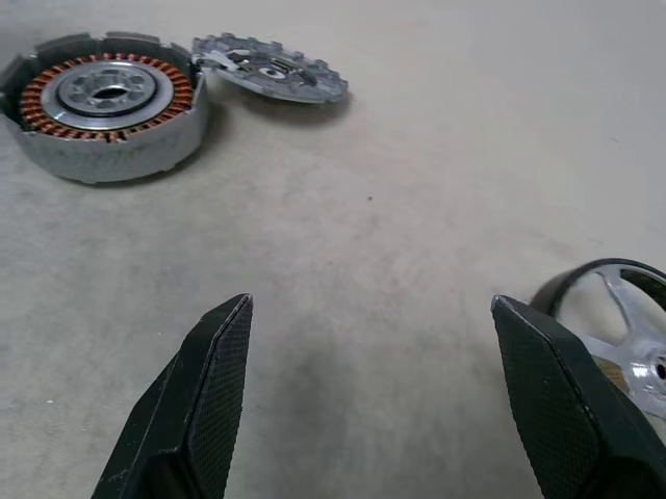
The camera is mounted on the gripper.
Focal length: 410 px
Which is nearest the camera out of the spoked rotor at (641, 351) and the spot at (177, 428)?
The spot at (177, 428).

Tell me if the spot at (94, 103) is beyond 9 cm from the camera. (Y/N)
Y.

